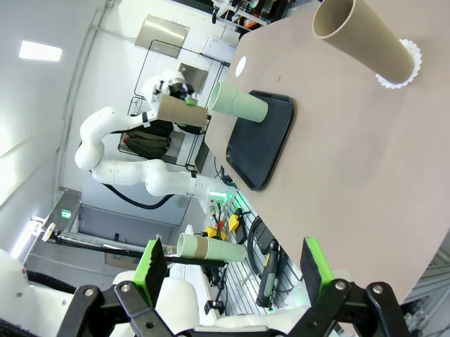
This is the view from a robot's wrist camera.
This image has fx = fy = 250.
The physical width of the mint cup @ (227, 100) comes out to 7.0 centimetres.
The object referred to as the mint cup @ (227, 100) is roughly 17.5 centimetres long.
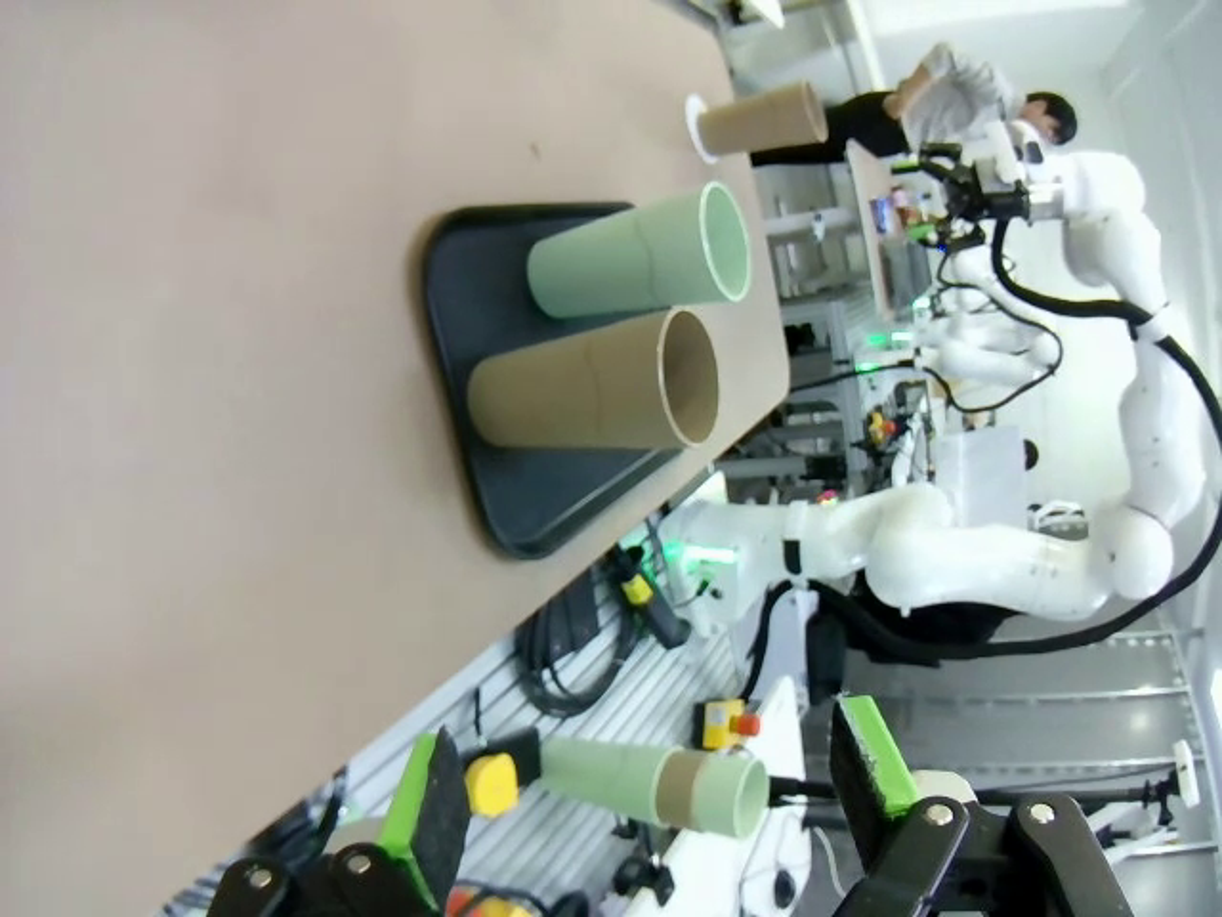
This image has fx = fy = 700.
The physical width of the tan cup @ (631, 383) comes out to 7.3 centimetres.
The object referred to as the tan cup @ (631, 383) is roughly 16.8 centimetres long.
